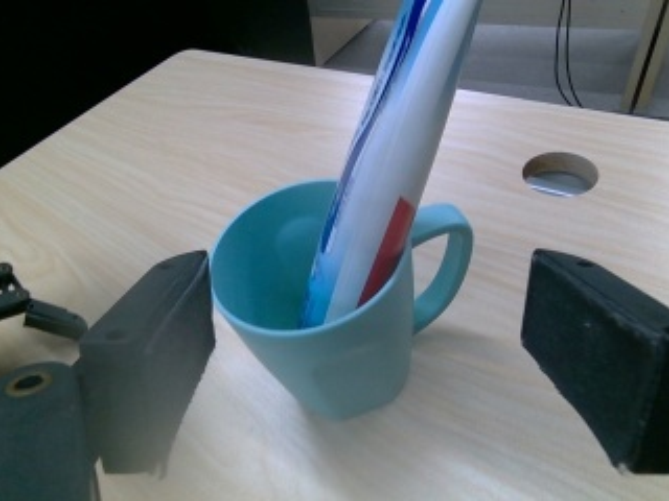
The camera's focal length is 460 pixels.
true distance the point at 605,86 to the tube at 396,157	1552 millimetres.
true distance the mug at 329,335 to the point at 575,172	278 millimetres.
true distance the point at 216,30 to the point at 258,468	1638 millimetres.
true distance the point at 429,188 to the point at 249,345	219 millimetres.
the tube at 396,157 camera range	146 millimetres.
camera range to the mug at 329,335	164 millimetres.
